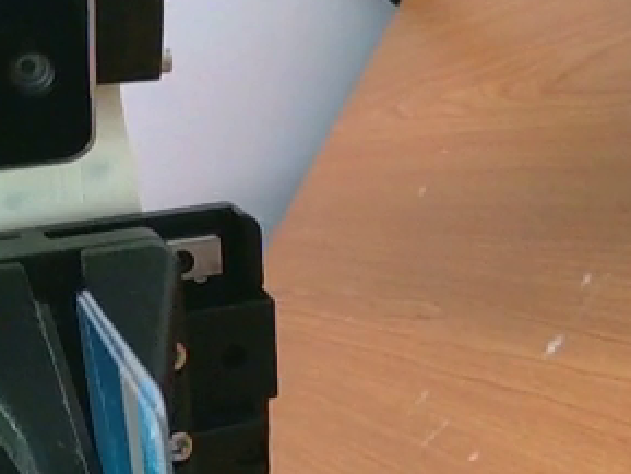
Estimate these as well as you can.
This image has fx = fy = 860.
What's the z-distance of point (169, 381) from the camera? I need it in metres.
0.148 metres
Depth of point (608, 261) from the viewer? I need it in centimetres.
45.0 centimetres
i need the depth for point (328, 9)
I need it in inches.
36.7 inches
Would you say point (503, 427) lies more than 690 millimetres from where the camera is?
no
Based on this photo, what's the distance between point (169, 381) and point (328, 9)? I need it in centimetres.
83.0 centimetres
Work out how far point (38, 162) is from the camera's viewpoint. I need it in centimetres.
16.6 centimetres
